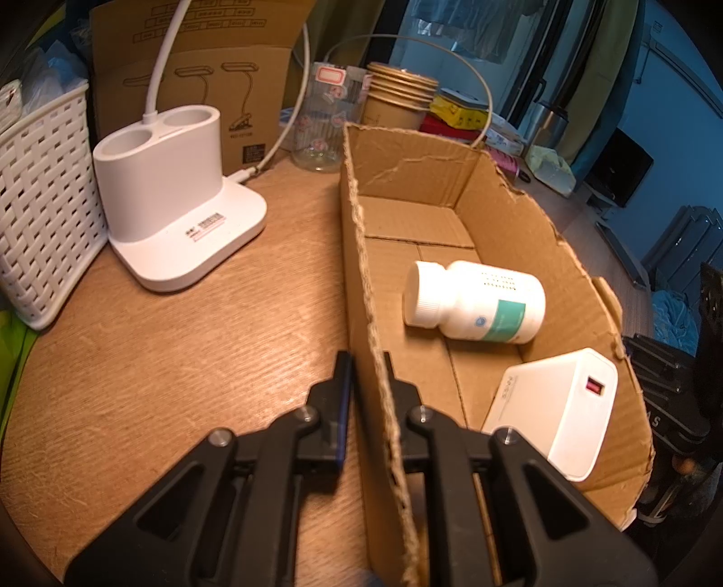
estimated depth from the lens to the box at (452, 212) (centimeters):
24.0
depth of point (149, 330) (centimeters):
11.4
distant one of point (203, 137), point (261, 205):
point (261, 205)
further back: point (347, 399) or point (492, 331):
point (492, 331)
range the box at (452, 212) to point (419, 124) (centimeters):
10.1
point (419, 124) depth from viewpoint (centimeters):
24.1
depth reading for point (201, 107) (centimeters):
13.9
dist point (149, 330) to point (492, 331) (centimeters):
18.2
